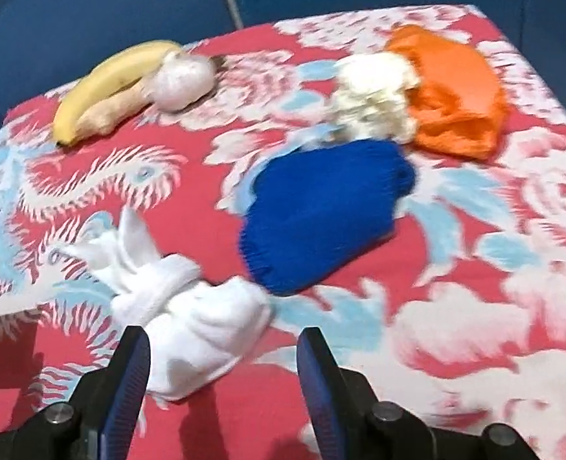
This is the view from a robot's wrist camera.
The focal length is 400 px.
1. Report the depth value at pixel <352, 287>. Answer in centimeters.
Roughly 17.3 cm.
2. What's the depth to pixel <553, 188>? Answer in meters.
Approximately 0.181 m.
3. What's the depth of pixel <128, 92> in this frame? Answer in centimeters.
Looks like 30.1 cm.
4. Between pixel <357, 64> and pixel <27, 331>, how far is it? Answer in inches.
Close to 9.5 in.
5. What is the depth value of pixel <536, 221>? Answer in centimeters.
It's 17.1 cm away.
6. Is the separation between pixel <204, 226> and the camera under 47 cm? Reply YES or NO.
YES
